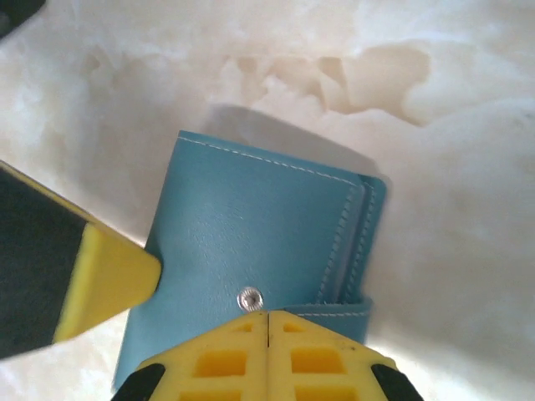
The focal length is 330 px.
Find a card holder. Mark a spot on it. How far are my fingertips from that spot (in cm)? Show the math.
Where the fingertips would meet: at (269, 328), depth ≈ 9.3 cm
Card holder: at (279, 225), depth ≈ 11.4 cm
Forward = object depth - fingertip depth = 11.4 - 9.3 = 2.1 cm
Right of the fingertips ≈ 0.4 cm
Down from the fingertips ≈ -2.8 cm
Total distance = √(forward² + right² + down²) = √(2.1² + 0.4² + (-2.8)²) = 3.5 cm
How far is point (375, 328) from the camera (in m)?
0.119
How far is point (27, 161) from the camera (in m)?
0.203
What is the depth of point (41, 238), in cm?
8.7
